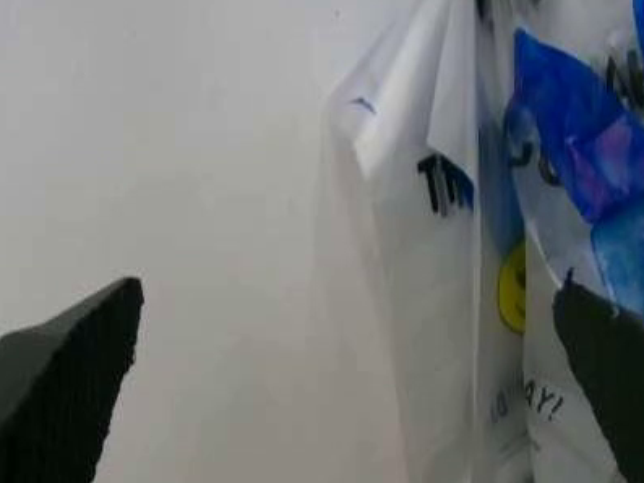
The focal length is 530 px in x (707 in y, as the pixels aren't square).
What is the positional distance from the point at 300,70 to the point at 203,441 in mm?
224

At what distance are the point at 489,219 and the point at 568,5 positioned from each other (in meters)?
0.13

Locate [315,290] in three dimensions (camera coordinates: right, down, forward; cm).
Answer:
(-0.5, 2.9, 41.1)

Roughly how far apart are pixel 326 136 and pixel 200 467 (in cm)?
21.5

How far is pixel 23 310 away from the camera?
36.4 centimetres

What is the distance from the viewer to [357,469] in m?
0.43

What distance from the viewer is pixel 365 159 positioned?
34.4cm

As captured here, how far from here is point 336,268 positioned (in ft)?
1.36

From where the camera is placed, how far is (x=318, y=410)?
1.367ft

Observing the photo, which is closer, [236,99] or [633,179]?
[633,179]

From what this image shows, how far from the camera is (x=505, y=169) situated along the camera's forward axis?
40.3 centimetres

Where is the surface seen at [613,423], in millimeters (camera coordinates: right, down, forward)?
(58, 27, 105)

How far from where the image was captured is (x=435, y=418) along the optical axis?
0.38 metres

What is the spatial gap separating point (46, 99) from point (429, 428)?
1.051ft

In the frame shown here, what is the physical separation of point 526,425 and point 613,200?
0.16m

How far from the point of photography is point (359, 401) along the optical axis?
0.42m

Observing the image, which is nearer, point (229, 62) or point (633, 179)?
point (633, 179)

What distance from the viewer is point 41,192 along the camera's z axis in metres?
0.36

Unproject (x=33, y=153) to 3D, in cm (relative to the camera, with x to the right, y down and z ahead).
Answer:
(-20.0, -4.6, 36.1)

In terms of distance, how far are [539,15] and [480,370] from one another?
0.654 feet
